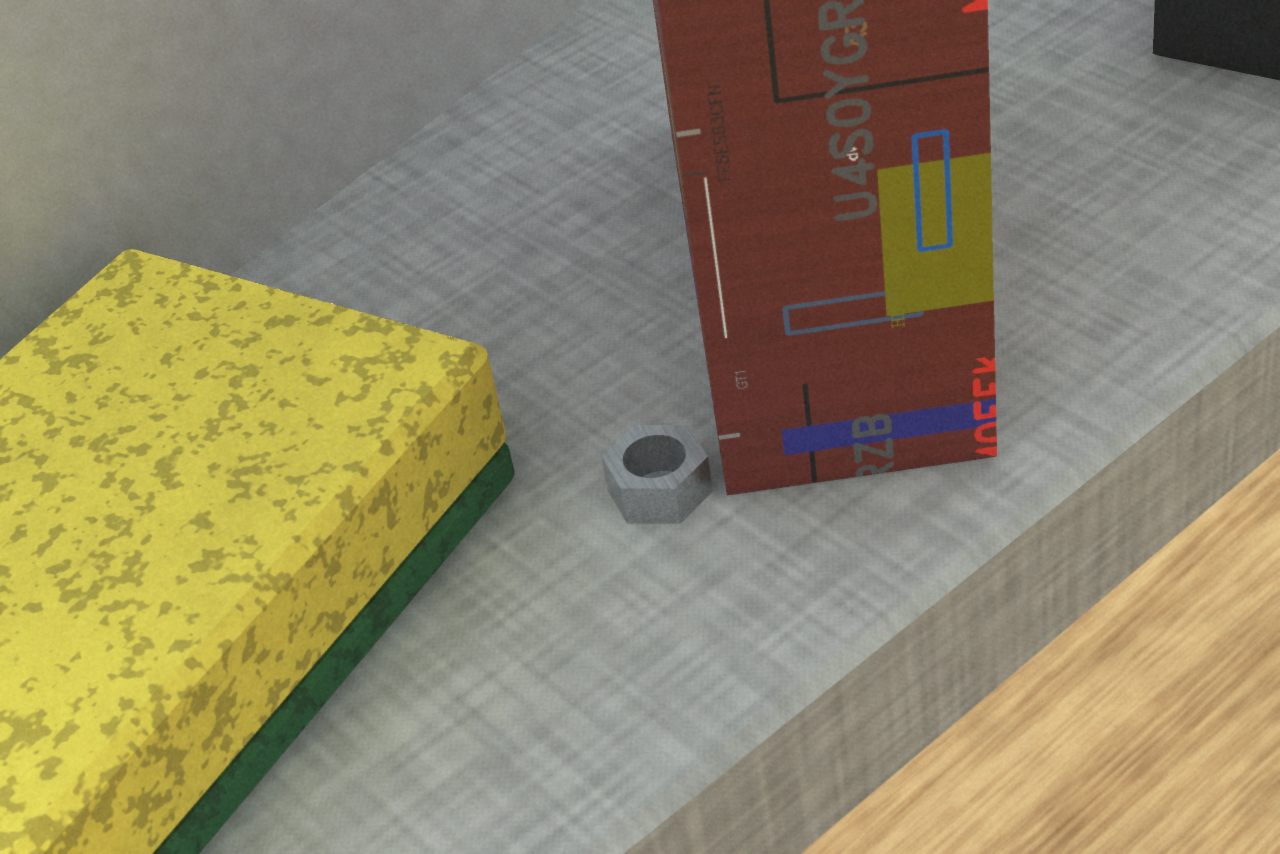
Compute the norm of the vector from the nut seen at (656, 456) to the surface at (818, 807). In centimetres, please. Round it.
5
Compute the norm of the vector from the surface at (1007, 767) to the surface at (1240, 779). In centimetres, please. Round it.
15
Compute the norm of the vector from the surface at (955, 116) to the surface at (262, 266). In centimetres, please. Round it.
14
Compute the norm of the vector from the surface at (264, 500) to the surface at (996, 155). In centimetres, please. Round it.
14
